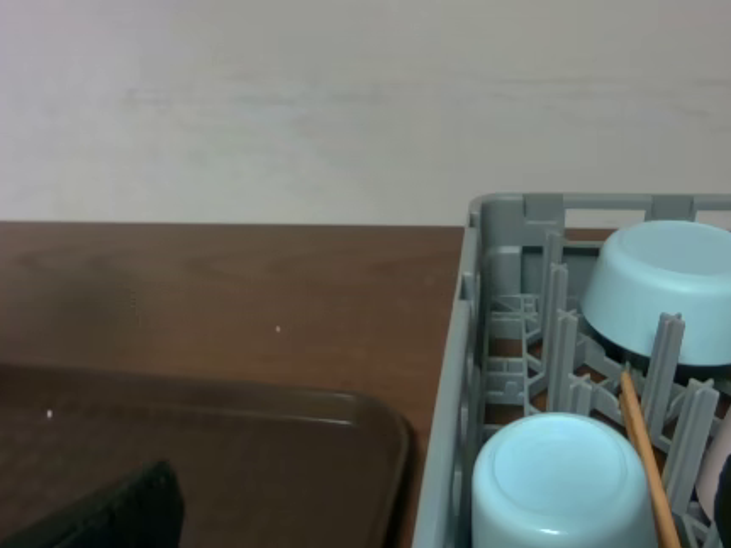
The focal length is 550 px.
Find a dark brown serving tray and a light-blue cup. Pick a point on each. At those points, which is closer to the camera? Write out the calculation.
Dark brown serving tray: at (21, 435), depth ≈ 34.6 cm
Light-blue cup: at (563, 528), depth ≈ 15.8 cm
Comparison: 15.8 < 34.6
Answer: light-blue cup
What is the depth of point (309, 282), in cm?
51.2
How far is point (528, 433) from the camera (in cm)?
18.4
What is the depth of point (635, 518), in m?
0.164
